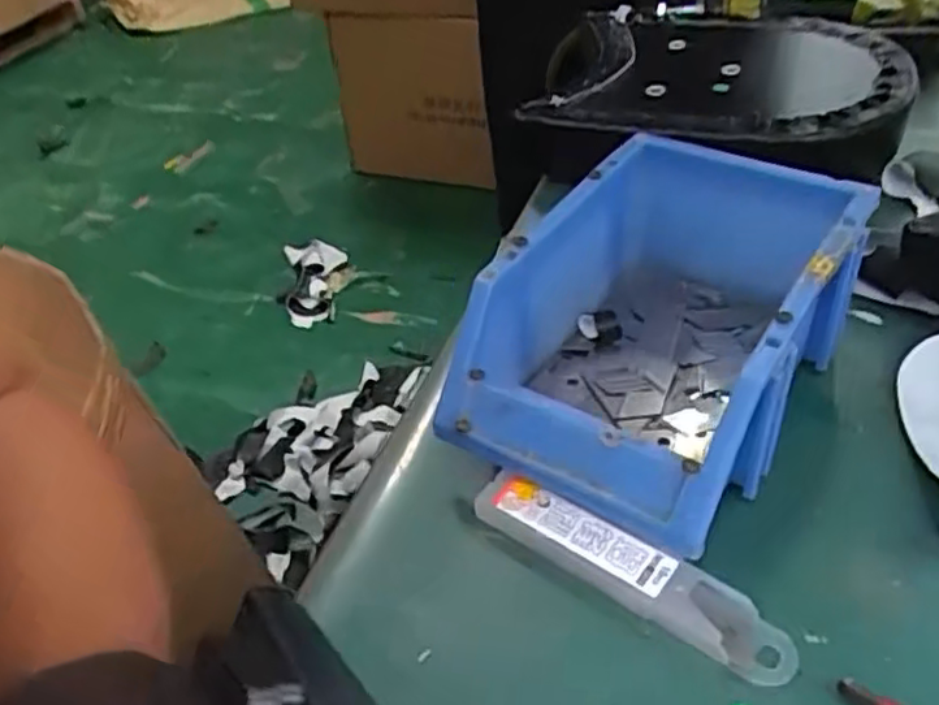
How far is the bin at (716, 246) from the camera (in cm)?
36.8
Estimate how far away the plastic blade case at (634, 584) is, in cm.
31.5
